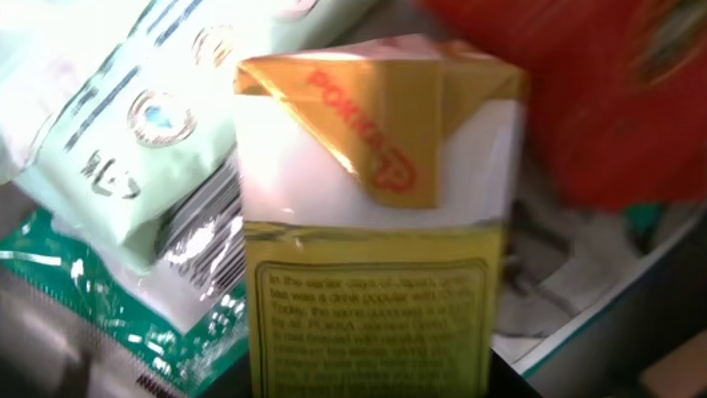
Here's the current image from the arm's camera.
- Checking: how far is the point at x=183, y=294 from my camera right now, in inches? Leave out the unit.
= 4.7
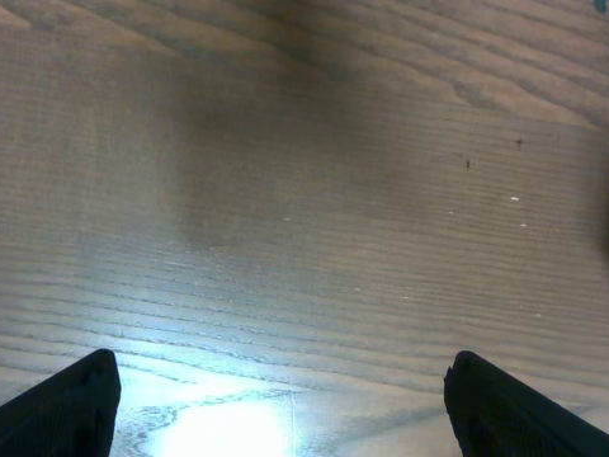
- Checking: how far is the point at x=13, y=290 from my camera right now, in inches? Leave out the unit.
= 8.1
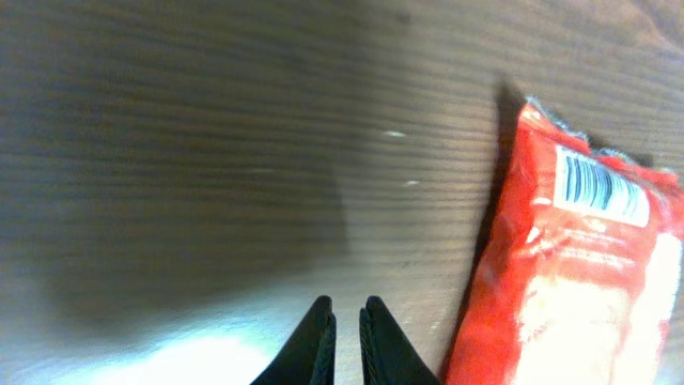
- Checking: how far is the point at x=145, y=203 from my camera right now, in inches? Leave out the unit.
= 3.7
